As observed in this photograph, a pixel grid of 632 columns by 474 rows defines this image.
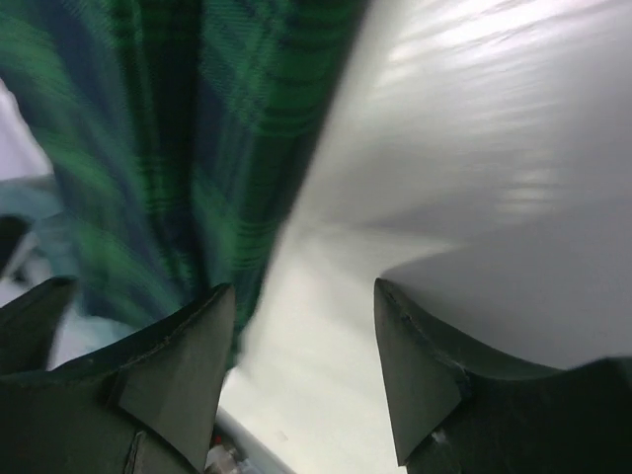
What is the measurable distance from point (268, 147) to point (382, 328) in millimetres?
70

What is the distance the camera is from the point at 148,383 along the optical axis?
0.243ft

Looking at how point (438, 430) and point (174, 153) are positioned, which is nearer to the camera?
point (438, 430)

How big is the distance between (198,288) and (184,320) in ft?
0.368

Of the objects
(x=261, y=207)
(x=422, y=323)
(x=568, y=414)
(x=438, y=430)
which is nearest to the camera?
(x=568, y=414)

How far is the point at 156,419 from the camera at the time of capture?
77 mm

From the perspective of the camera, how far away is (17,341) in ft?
0.569

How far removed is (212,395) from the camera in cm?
11.6

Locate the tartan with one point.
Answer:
[178, 118]

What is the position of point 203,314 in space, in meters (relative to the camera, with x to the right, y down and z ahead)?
(-0.032, 0.021, 0.109)

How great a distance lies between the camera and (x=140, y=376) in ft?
0.233

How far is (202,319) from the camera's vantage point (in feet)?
0.352

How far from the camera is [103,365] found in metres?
0.073

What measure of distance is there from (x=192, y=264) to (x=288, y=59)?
0.429 feet

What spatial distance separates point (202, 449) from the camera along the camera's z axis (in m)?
0.107

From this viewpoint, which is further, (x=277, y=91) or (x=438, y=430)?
(x=277, y=91)

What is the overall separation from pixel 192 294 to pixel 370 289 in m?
0.110

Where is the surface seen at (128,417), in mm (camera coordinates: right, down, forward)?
(-32, 30, 66)
